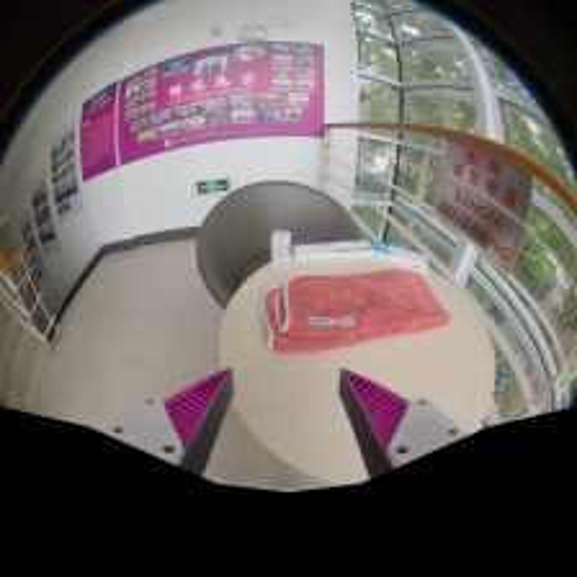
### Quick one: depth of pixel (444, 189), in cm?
around 61.0 centimetres

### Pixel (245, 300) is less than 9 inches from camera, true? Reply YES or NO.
NO

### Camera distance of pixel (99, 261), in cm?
around 209.1 centimetres

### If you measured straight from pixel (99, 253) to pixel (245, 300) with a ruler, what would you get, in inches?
around 114.9 inches

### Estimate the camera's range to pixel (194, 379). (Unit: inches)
around 42.1 inches

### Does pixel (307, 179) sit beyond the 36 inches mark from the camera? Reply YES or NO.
YES

